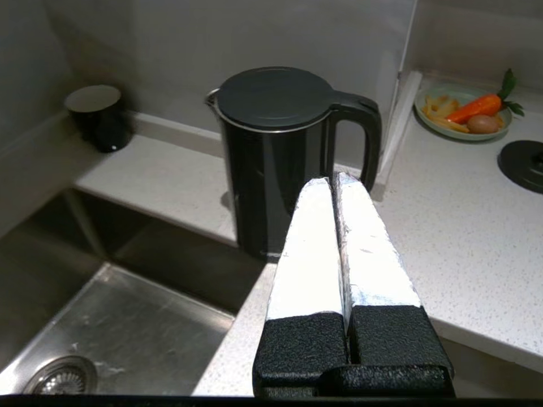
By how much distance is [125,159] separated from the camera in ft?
2.289

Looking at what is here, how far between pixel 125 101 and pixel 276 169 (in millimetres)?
460

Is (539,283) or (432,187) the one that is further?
(432,187)

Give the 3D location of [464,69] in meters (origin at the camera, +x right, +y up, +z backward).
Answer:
(0.434, 0.302, -0.796)

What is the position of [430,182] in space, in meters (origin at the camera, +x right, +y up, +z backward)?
(0.280, 0.038, -0.628)

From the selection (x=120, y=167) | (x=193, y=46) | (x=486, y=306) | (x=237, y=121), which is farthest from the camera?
(x=120, y=167)

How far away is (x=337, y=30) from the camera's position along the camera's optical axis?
454mm

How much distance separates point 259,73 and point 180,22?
0.197 meters

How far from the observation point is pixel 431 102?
0.782 m

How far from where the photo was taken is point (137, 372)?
0.639 m

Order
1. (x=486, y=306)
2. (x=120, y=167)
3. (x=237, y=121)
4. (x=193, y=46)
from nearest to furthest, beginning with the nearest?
(x=237, y=121) < (x=486, y=306) < (x=193, y=46) < (x=120, y=167)

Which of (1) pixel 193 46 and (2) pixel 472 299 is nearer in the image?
(2) pixel 472 299

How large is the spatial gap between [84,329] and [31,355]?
8.7 centimetres

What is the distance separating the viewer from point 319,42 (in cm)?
47.6

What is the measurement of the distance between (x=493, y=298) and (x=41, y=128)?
0.808m

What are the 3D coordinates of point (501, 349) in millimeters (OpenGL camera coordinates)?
(288, -183, -436)

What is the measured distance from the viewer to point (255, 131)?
1.220 feet

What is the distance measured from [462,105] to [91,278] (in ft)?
2.804

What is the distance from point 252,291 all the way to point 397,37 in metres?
0.367

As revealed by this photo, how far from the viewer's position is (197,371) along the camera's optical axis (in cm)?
63.9

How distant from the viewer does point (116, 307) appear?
72.4 cm

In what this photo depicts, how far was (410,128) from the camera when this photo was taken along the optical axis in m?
0.739

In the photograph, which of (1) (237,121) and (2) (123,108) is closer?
(1) (237,121)
